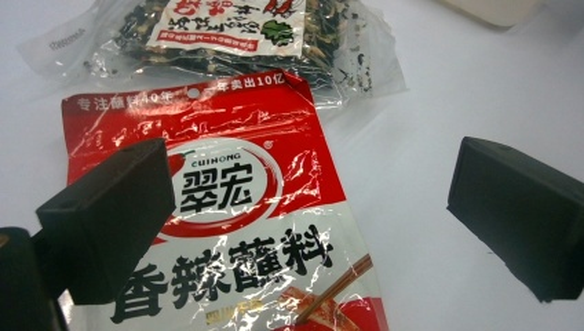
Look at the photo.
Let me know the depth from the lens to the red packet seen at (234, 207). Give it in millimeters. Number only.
176
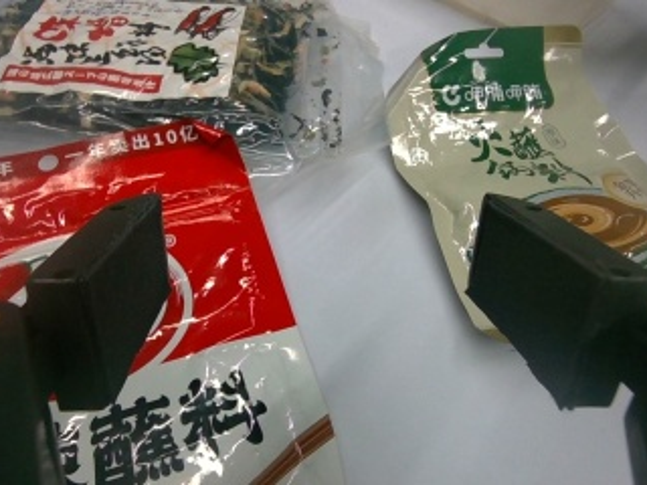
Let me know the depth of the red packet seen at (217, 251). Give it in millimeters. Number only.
176
